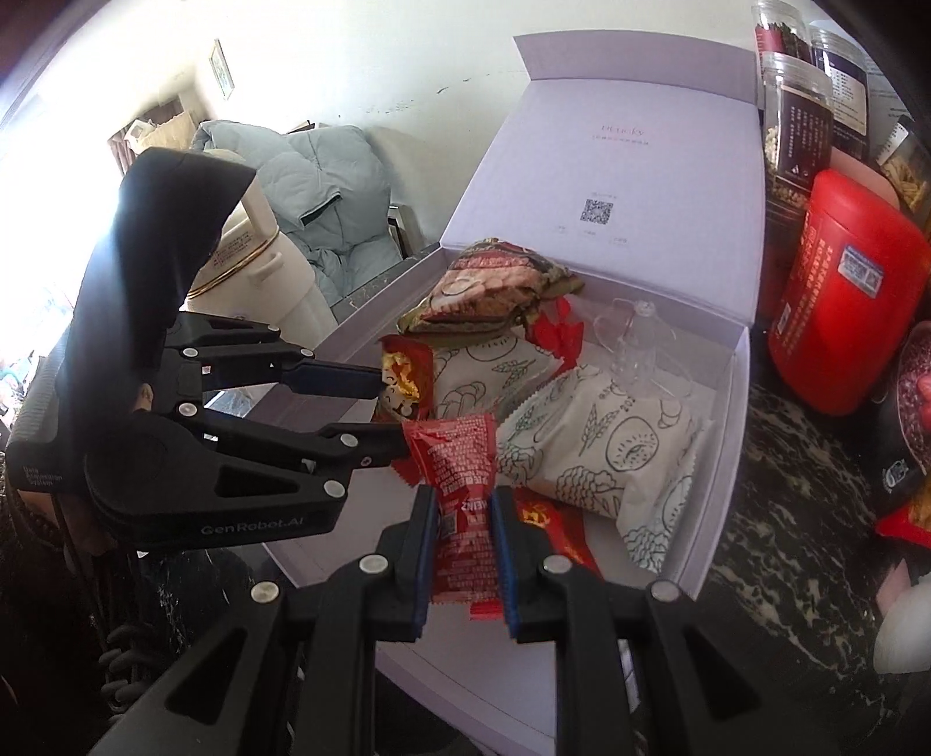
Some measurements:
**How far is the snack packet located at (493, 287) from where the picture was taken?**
The depth is 16.4 centimetres.

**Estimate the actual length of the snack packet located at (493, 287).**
I'd guess 7.7 centimetres.

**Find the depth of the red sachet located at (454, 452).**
About 13.6 centimetres.

